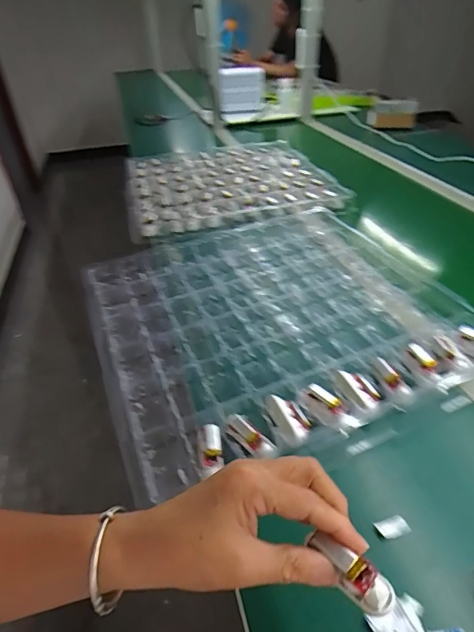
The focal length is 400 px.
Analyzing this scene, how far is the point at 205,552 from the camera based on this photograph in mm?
235

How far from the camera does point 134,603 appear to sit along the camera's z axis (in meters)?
0.958

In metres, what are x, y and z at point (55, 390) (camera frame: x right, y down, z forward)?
(-0.694, 0.286, 1.541)

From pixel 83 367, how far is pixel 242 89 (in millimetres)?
1194

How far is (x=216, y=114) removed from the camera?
56.20 inches

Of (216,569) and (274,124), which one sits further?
(274,124)

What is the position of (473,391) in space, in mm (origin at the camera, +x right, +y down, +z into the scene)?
(260, 83, 443)

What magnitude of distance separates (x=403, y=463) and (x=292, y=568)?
0.198 m

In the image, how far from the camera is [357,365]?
463 mm

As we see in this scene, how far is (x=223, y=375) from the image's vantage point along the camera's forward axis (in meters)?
0.494

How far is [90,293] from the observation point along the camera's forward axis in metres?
0.607

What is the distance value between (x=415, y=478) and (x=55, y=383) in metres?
1.459

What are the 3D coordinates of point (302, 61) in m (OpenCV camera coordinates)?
(0.225, -0.879, 1.392)

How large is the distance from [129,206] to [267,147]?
46.6 centimetres

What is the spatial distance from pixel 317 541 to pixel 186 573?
0.273 ft

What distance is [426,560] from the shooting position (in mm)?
326

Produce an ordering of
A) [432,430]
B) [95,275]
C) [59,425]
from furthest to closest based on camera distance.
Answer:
[59,425], [95,275], [432,430]

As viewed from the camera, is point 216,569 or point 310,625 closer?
point 216,569

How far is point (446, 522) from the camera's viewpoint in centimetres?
34.9

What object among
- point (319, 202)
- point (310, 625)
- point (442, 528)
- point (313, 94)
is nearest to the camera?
point (310, 625)

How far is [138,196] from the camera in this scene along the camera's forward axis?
89.3cm

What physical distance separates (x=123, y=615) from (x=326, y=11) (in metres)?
2.857
